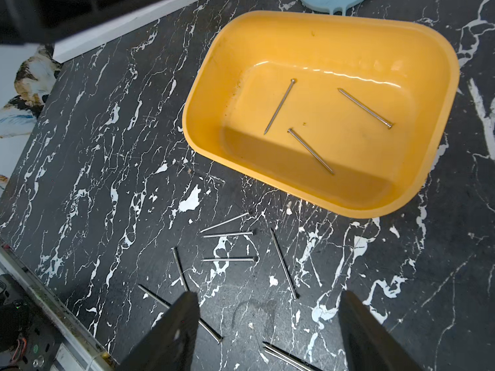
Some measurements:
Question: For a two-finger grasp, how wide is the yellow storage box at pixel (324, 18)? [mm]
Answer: Roughly 167 millimeters.

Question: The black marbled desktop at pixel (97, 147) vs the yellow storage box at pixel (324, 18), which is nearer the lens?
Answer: The yellow storage box.

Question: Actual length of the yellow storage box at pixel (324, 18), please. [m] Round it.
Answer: Roughly 0.25 meters.

